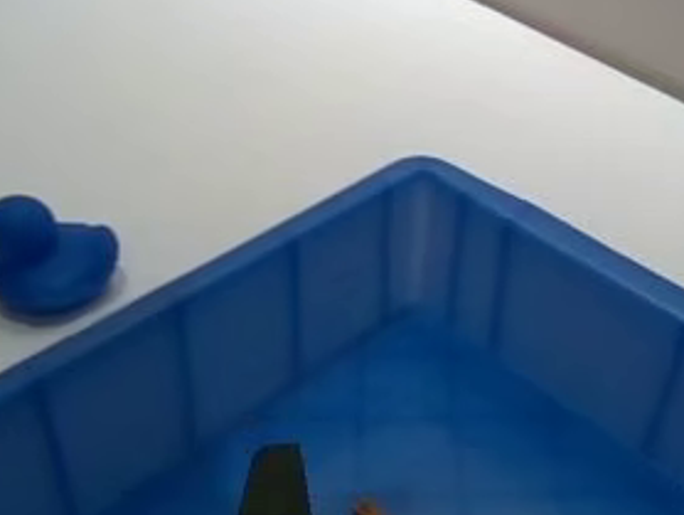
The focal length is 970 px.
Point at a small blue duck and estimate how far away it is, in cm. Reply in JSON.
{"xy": [45, 259], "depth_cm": 37.9}
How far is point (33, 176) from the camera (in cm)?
46.3
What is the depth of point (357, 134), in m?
0.522
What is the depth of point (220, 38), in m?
0.586
